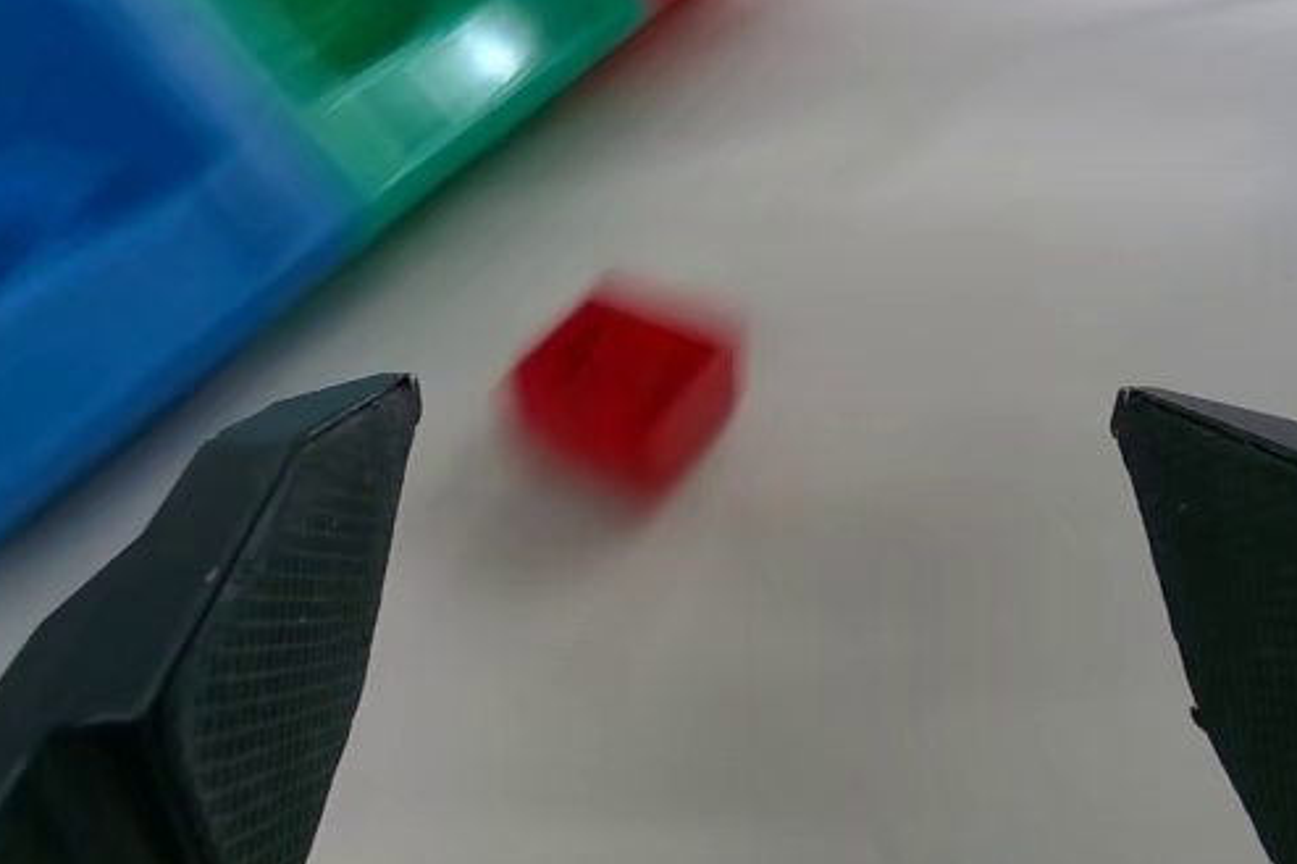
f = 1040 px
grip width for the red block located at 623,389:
34 millimeters
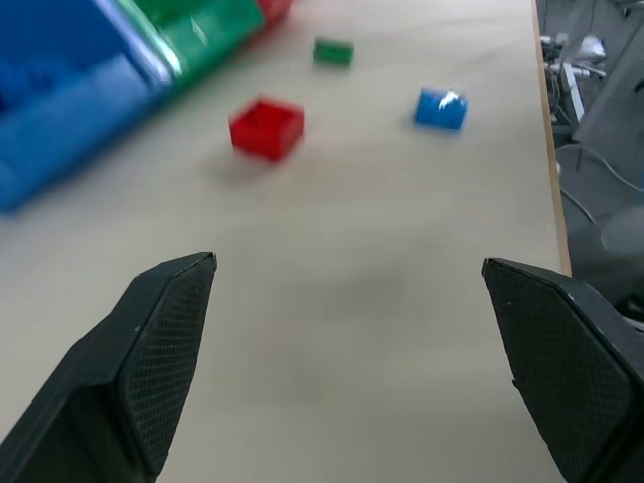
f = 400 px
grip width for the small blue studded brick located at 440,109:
31 millimeters
